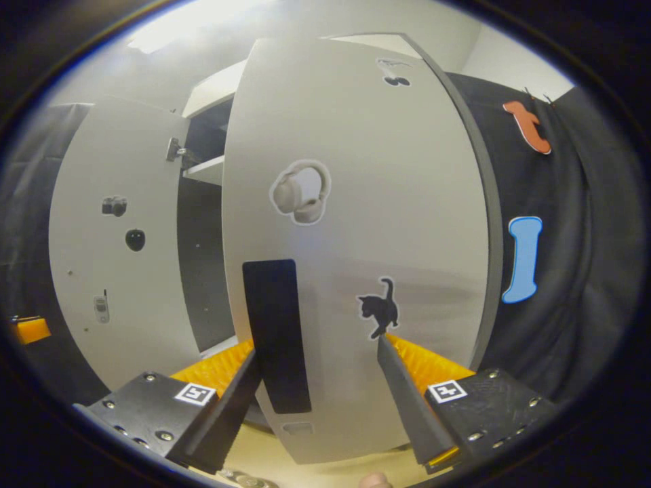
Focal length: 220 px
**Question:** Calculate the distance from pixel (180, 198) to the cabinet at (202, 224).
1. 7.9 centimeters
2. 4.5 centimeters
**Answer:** 1.

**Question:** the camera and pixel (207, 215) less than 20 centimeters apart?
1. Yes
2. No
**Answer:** 2.

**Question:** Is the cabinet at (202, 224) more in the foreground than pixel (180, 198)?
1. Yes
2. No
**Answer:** 2.

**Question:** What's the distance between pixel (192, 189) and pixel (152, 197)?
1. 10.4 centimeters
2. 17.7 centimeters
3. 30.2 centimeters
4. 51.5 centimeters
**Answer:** 1.

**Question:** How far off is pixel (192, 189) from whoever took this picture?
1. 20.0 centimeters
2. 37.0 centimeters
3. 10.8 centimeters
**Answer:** 2.

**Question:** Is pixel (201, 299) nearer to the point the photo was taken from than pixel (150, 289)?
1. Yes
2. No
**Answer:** 2.

